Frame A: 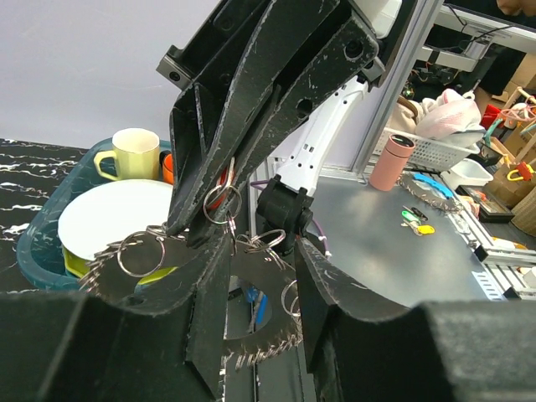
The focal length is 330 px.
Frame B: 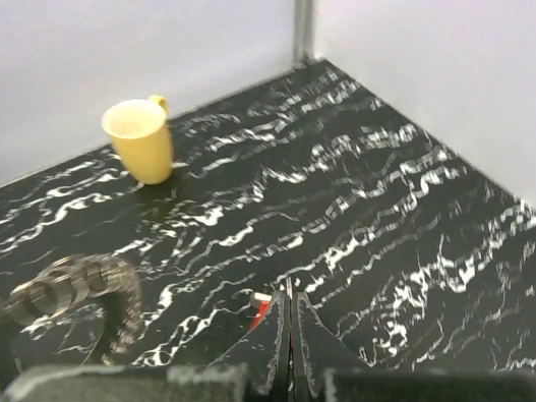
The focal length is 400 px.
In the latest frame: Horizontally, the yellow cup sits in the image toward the left.
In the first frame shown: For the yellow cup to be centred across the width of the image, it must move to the right.
